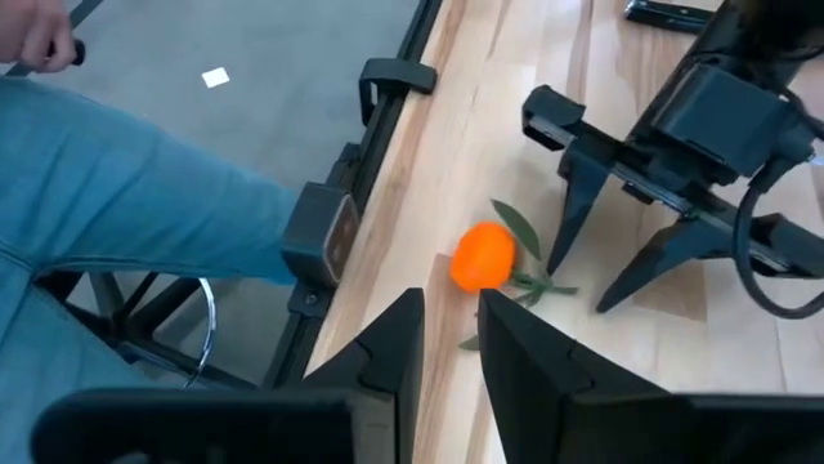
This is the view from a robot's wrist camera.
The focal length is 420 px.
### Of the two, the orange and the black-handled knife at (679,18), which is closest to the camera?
the orange

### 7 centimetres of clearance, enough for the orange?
yes

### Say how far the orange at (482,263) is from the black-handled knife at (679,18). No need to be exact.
approximately 33 centimetres

